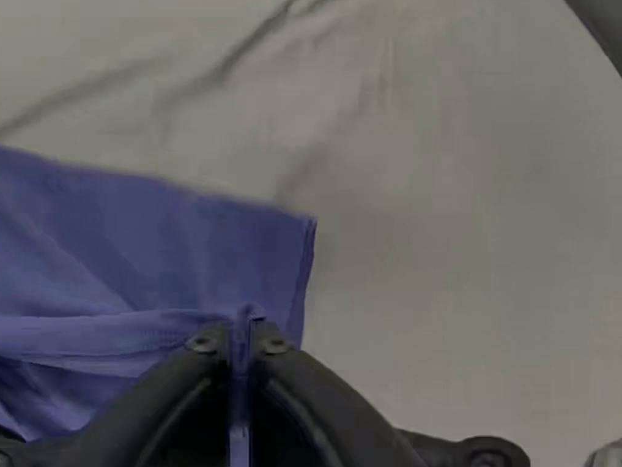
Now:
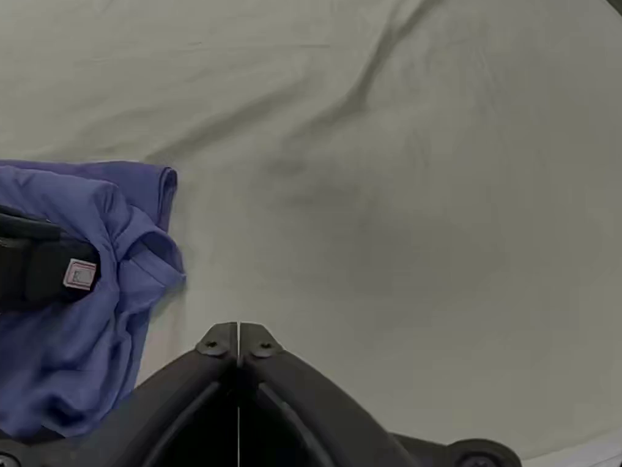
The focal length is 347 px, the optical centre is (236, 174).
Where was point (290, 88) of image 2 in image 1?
[164, 53]
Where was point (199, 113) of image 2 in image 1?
[74, 72]
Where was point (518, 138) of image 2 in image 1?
[406, 126]
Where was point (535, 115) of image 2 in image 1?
[437, 106]
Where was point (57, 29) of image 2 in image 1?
out of view
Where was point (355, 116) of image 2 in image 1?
[217, 84]
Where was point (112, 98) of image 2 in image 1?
[11, 54]
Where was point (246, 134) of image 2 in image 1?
[107, 94]
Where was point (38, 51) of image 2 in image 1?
out of view
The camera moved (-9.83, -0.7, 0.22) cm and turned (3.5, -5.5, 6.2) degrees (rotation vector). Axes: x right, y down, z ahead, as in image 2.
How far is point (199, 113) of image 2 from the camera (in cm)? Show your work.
Match in image 1: (74, 72)
Lens distortion: too large to triangulate
Depth by eye ≈ 31.5 cm
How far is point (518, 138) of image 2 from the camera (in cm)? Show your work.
Match in image 1: (406, 126)
Lens distortion: too large to triangulate
Depth by eye ≈ 24.9 cm
